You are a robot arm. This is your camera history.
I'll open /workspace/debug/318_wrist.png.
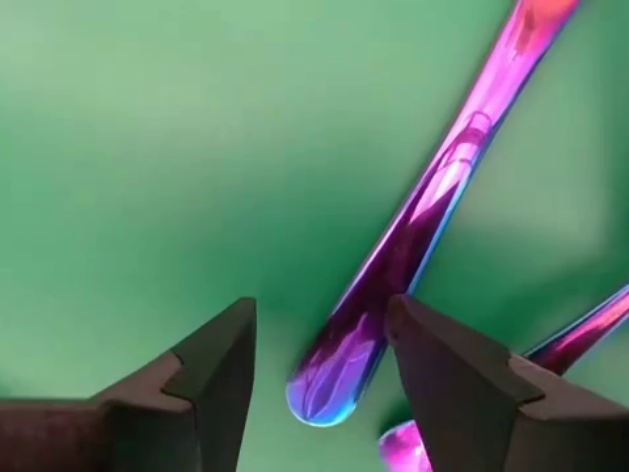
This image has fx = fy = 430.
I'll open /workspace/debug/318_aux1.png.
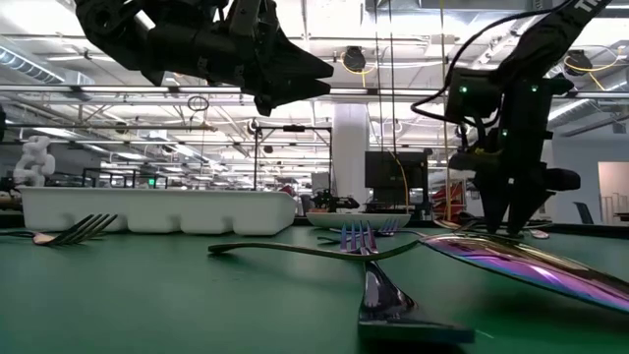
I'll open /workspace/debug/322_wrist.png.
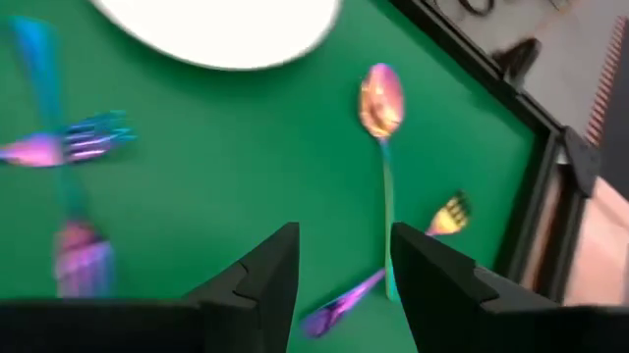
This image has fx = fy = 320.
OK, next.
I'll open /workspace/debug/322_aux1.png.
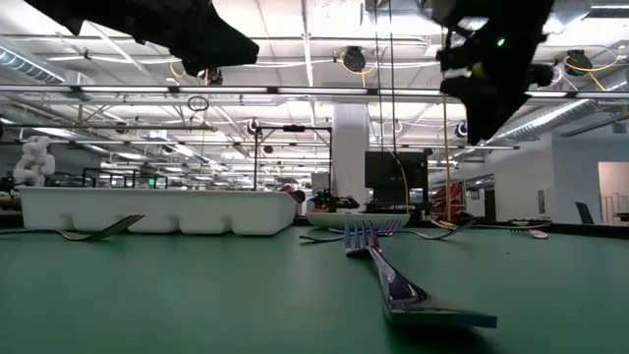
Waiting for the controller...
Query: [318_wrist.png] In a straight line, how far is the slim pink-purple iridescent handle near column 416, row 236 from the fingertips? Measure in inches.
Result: About 1.1 in straight-line.
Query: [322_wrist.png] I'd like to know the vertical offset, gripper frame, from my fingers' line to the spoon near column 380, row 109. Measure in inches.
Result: Go 0.6 in up.
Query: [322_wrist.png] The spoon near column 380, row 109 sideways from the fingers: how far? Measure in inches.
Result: 1.8 in to the right.
